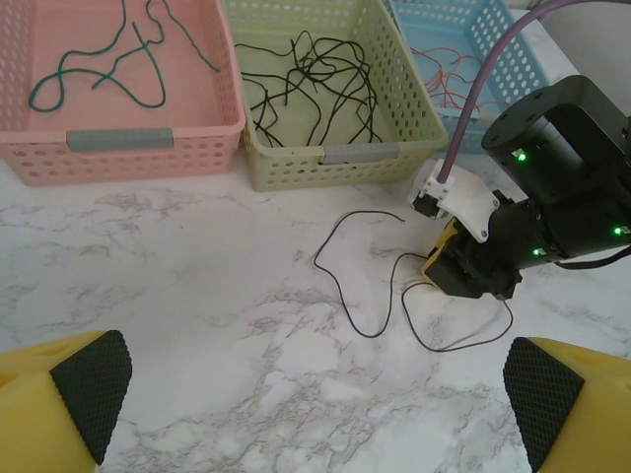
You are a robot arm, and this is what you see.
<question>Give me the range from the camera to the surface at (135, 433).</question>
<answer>Roughly 293 mm.</answer>
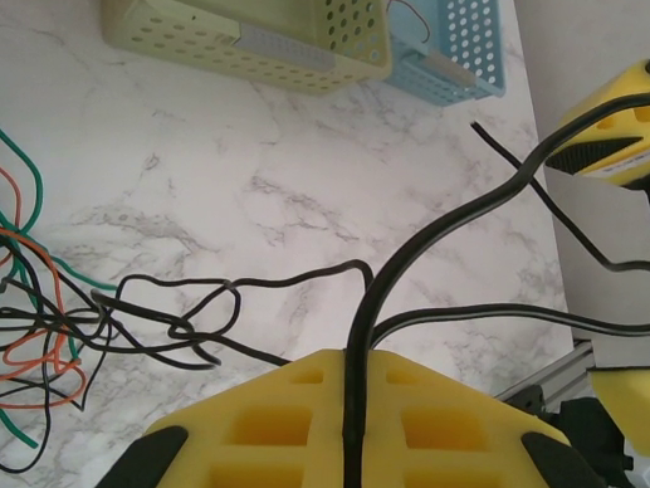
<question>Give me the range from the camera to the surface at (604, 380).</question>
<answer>Roughly 131 mm.</answer>
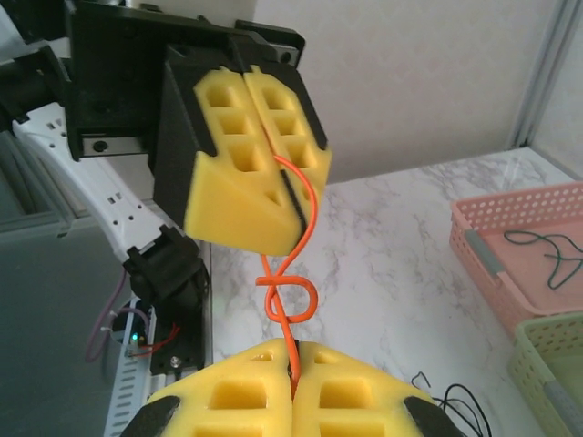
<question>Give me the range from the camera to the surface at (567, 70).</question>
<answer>Roughly 697 mm.</answer>
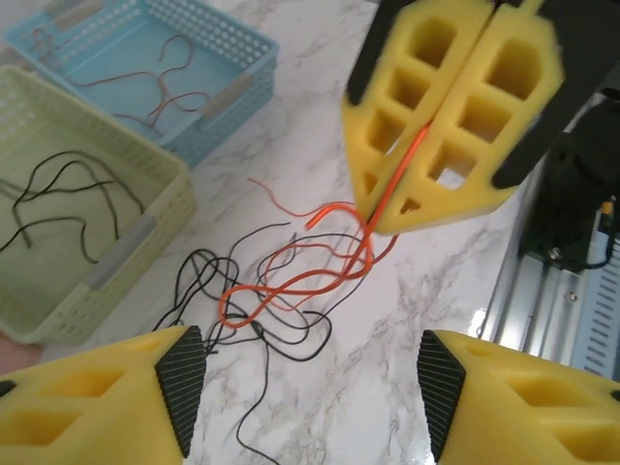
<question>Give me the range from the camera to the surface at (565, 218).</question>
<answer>Roughly 438 mm.</answer>
